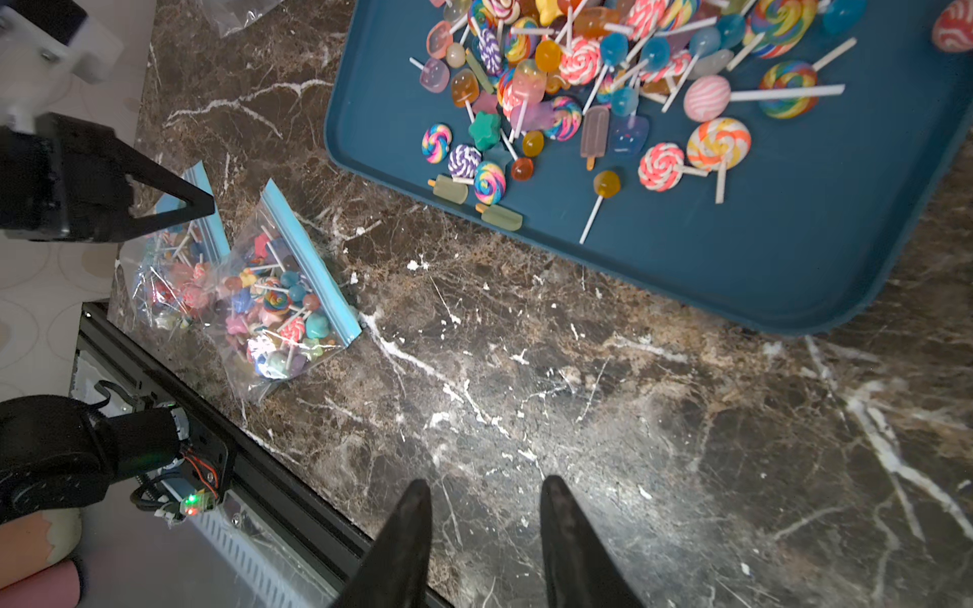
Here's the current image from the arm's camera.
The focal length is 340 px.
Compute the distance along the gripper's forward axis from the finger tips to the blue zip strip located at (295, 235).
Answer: about 23.5 cm
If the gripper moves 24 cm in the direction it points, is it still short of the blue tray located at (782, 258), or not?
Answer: no
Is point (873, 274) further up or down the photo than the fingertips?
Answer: up
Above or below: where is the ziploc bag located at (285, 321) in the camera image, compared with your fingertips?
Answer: above
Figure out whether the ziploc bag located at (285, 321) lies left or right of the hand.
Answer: left
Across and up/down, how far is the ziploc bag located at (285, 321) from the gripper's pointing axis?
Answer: left 17.8 cm / down 6.2 cm
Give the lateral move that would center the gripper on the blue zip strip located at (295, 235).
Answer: left 17.2 cm
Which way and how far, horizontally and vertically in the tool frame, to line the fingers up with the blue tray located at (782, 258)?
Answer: right 15.3 cm / up 2.8 cm
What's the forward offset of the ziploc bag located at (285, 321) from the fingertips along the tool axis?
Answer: about 19.8 cm
